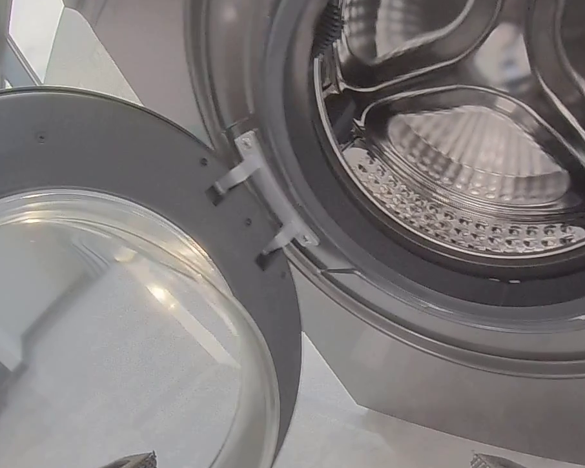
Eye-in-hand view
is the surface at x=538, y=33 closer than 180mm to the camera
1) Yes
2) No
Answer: 2
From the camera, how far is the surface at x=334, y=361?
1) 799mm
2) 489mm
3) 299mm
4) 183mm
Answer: 2
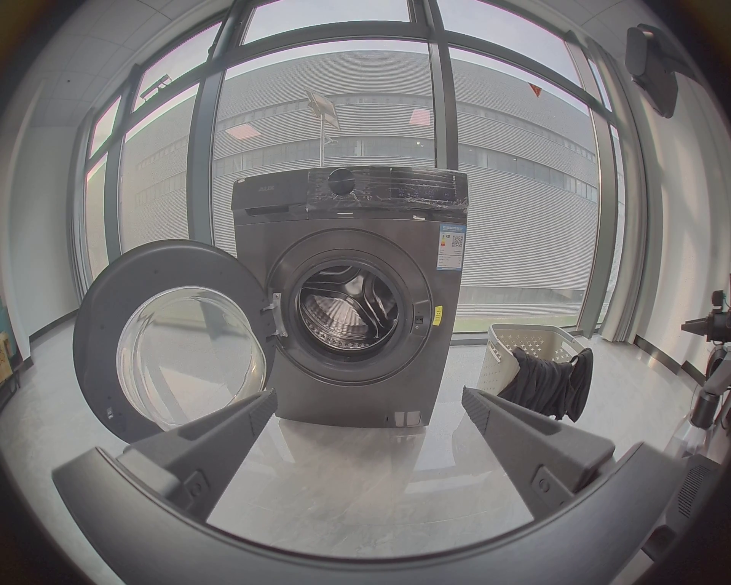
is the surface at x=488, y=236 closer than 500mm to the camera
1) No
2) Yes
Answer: 1
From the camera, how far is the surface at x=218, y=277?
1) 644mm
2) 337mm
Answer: 2
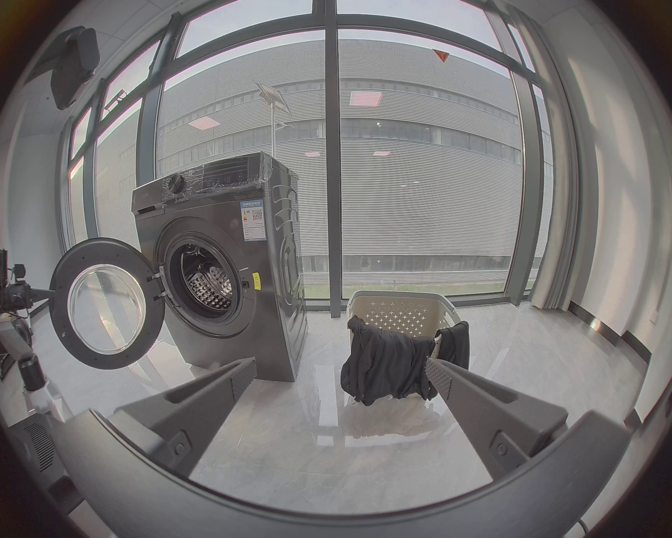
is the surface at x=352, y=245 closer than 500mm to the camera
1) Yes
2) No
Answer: 2
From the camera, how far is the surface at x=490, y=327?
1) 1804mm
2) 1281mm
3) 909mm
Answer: 3
